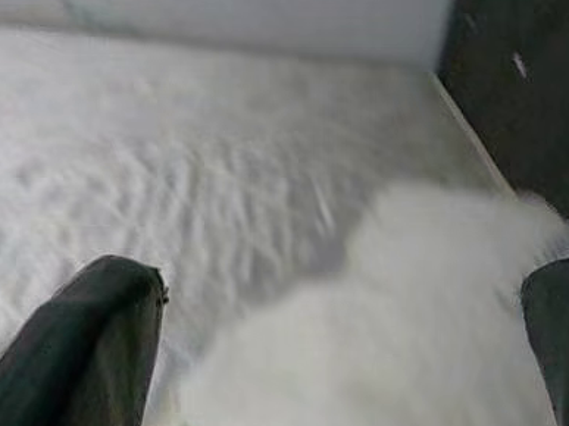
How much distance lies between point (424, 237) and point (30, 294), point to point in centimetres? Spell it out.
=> forty-one centimetres
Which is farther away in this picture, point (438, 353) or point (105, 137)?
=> point (105, 137)
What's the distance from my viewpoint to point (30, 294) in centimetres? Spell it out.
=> sixty-four centimetres
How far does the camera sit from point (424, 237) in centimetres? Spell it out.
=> fifty-two centimetres
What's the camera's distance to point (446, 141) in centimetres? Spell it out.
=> one hundred five centimetres
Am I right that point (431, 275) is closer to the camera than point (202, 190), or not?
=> yes
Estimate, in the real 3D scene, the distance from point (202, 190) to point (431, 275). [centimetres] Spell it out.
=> forty-five centimetres
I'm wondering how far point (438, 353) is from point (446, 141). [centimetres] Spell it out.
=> seventy-two centimetres
